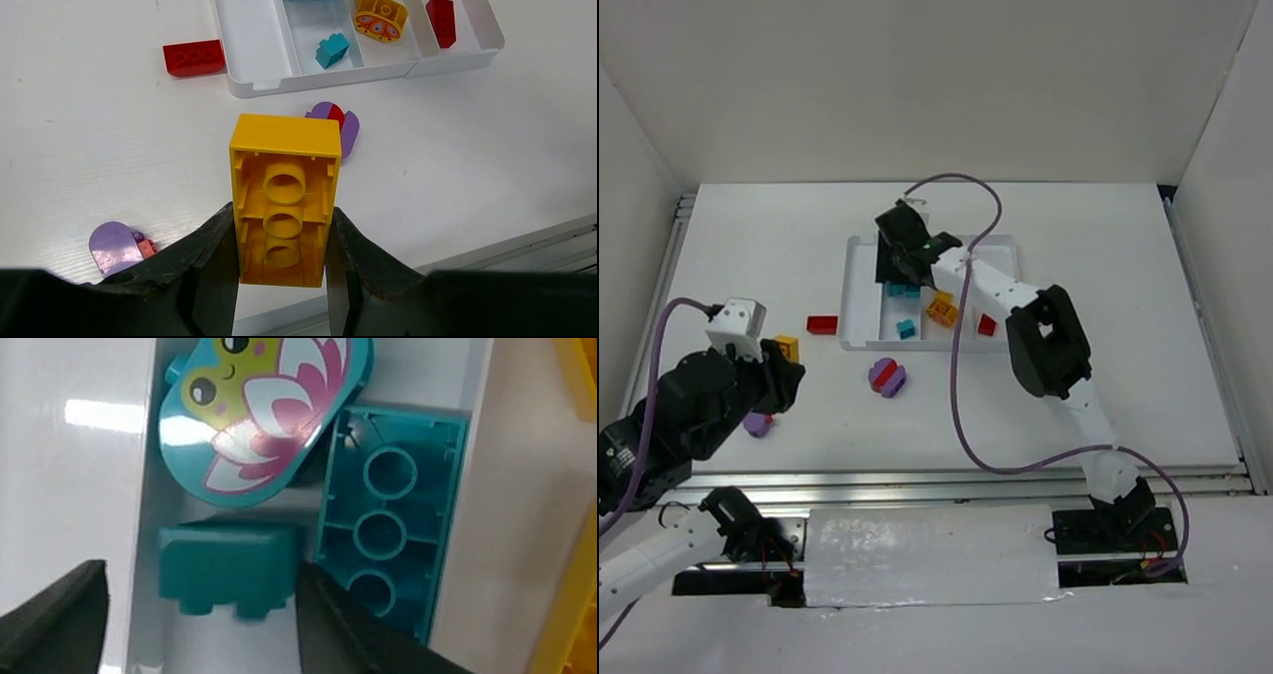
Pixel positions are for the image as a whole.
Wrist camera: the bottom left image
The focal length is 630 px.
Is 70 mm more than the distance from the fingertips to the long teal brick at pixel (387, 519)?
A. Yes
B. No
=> A. Yes
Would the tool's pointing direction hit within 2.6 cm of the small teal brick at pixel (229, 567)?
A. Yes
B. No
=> A. Yes
